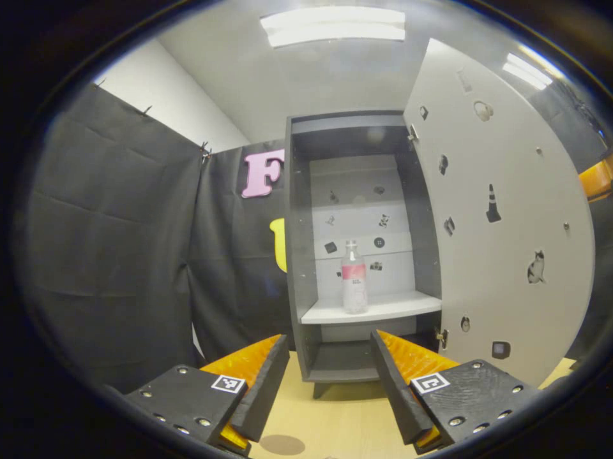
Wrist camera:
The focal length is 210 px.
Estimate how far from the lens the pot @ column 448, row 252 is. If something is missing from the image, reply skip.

skip

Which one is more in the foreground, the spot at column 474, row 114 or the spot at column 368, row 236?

That's the spot at column 474, row 114.

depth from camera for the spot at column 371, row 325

Somewhere near 69.0 cm.

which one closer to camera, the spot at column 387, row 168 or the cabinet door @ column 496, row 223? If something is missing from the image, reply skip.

The cabinet door @ column 496, row 223 is closer.

